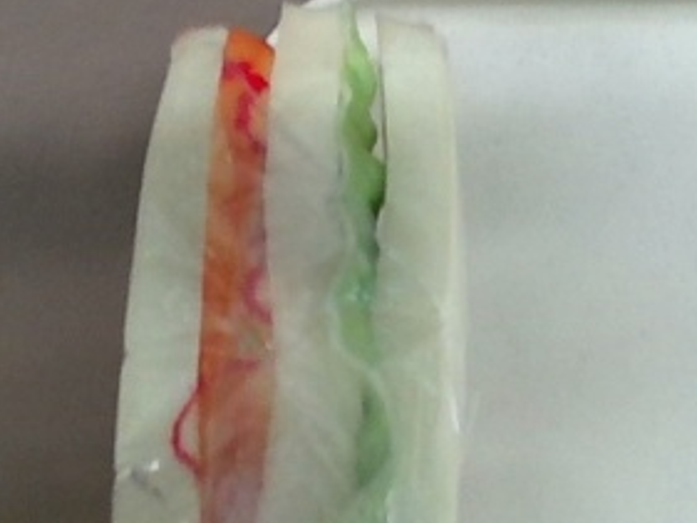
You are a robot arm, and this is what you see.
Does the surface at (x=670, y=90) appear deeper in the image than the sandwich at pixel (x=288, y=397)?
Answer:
Yes
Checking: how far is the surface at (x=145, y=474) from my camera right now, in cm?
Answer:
Approximately 11.1 cm
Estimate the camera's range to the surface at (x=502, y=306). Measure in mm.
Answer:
Approximately 236 mm
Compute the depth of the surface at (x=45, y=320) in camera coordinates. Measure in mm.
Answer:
Approximately 252 mm
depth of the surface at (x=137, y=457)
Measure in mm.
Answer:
Approximately 111 mm
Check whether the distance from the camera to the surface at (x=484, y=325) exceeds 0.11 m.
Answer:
Yes
